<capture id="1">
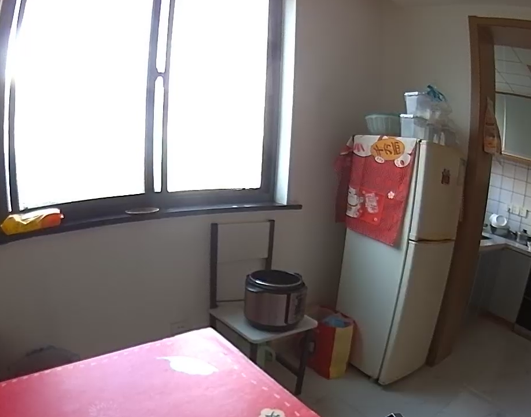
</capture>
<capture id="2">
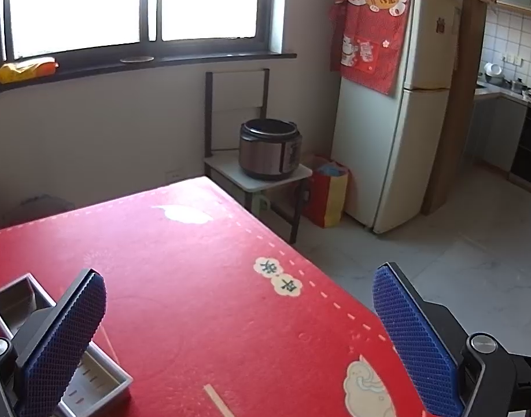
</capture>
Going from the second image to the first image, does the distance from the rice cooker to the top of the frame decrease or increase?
Increase.
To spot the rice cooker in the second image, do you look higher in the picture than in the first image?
Yes.
